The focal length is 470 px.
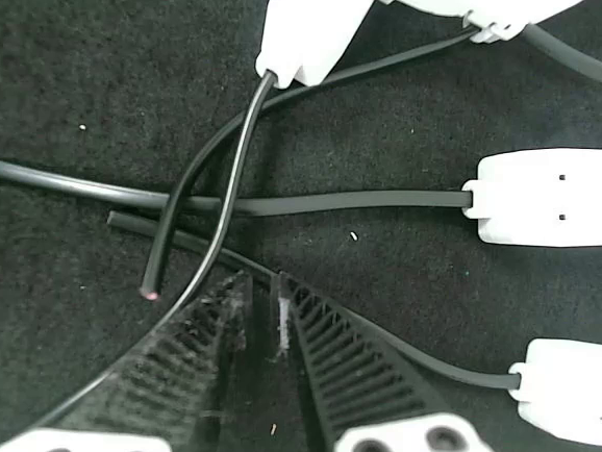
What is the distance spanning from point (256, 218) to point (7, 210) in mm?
66

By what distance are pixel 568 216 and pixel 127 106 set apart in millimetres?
132

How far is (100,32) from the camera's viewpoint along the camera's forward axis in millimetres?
128

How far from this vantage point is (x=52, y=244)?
12.6 centimetres

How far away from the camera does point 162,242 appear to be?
0.12 metres

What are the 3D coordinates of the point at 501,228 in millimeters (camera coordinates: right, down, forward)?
(63, 1, 149)

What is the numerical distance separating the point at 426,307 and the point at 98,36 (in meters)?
0.13

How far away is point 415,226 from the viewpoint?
154mm

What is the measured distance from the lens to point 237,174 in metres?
0.13

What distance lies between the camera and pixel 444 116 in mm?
159

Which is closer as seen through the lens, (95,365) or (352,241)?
(95,365)

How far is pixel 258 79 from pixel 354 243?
58mm

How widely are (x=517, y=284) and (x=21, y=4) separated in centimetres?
17.3

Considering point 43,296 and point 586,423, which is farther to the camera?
point 586,423

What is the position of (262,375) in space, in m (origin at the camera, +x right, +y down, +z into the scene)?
(-0.012, 0.045, 0.144)

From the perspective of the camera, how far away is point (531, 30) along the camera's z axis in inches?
6.22

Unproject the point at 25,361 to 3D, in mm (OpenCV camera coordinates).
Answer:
(-73, 36, 125)

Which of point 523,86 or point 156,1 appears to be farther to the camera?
point 523,86

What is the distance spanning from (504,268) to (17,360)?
0.15 metres

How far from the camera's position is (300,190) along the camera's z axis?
0.476 ft

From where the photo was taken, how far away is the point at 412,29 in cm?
15.1
